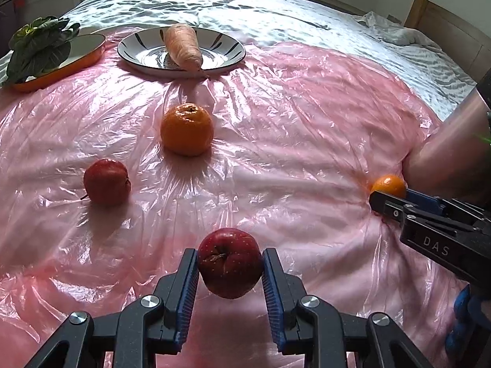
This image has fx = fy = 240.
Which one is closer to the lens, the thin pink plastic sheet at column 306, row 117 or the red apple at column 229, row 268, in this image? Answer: the red apple
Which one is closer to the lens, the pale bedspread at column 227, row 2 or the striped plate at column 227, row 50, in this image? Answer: the striped plate
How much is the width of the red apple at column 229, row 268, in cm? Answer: 2.8 centimetres
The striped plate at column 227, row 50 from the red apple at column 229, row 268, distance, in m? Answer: 0.367 metres
